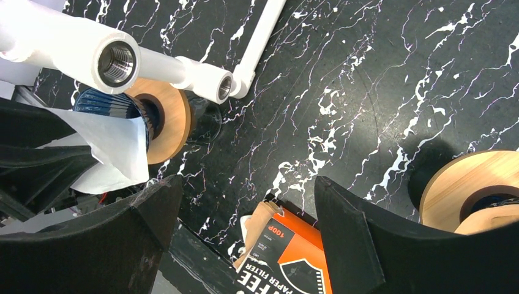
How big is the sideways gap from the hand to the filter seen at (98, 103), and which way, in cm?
left: 16.3

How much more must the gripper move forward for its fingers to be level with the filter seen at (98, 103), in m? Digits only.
0.138

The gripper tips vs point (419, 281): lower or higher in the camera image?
higher

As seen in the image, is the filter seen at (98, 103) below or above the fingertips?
above

